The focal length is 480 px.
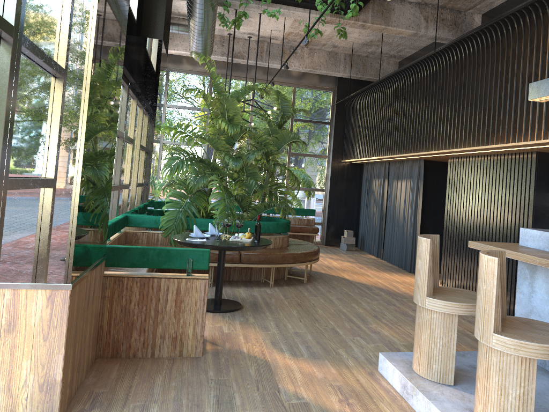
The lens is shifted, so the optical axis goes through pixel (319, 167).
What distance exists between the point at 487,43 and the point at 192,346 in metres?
4.77

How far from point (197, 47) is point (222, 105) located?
4.09ft

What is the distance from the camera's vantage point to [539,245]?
3881mm

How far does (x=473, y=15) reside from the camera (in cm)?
783

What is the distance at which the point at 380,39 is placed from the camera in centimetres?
962

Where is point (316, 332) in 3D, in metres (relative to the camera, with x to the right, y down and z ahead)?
(-0.03, 1.60, 4.63)

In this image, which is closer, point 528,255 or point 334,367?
point 528,255

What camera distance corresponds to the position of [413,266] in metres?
8.45

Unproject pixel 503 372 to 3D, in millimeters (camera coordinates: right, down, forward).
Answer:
(979, 1088, 2531)

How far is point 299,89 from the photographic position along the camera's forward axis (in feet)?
37.5

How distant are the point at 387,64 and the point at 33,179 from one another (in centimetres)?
935

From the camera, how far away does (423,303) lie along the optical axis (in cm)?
334

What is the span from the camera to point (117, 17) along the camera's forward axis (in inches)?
130

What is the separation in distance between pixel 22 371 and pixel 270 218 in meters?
5.35

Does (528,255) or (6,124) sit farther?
(528,255)

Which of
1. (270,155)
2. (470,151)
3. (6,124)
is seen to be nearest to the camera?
(6,124)

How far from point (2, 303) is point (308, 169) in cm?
903

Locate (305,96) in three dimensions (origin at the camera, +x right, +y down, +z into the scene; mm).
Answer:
(-341, -1724, 11468)

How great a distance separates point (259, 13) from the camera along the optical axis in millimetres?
8602

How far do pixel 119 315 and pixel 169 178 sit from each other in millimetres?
3146

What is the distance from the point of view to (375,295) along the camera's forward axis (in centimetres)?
646

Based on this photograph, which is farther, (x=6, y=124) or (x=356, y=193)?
(x=356, y=193)

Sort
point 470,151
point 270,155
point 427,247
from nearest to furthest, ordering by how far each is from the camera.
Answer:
1. point 427,247
2. point 470,151
3. point 270,155
